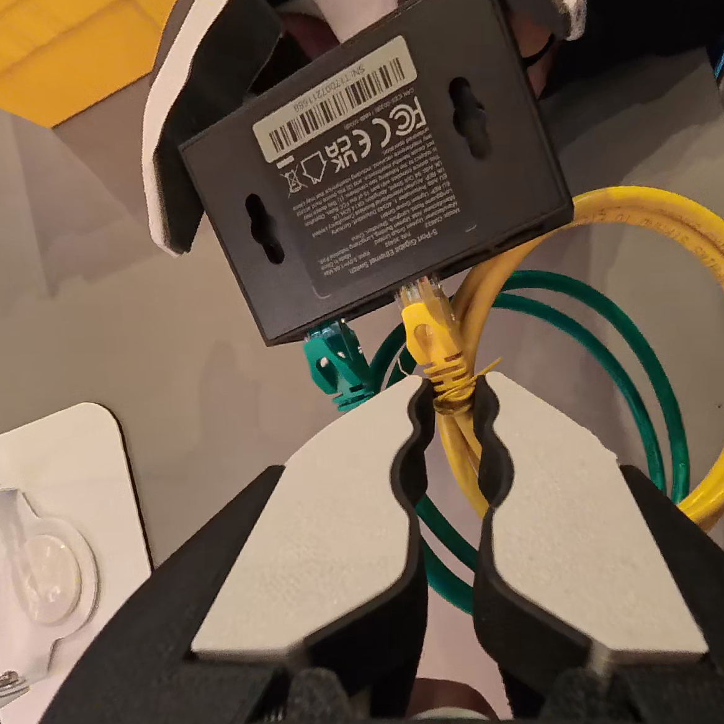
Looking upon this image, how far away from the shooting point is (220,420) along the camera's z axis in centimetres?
34.9

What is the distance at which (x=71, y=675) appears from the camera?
0.06 meters

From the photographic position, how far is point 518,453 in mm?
90

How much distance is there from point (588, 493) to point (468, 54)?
9.2 cm

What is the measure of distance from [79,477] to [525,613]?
398 mm

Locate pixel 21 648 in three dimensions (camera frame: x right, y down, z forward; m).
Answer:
(-0.243, 0.214, 0.395)

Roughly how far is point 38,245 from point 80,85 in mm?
117

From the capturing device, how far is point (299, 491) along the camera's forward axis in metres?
0.09

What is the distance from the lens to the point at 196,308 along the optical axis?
0.37 meters

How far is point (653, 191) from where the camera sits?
126 millimetres

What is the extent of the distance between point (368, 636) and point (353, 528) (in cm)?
1.8

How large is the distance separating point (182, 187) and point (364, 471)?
0.314 feet

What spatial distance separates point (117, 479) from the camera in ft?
1.24

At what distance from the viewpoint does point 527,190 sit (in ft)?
0.35

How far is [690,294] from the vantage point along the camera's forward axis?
232 mm

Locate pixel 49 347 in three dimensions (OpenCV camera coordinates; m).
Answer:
(-0.223, -0.005, 0.421)

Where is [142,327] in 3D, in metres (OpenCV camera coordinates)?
(-0.145, -0.019, 0.385)
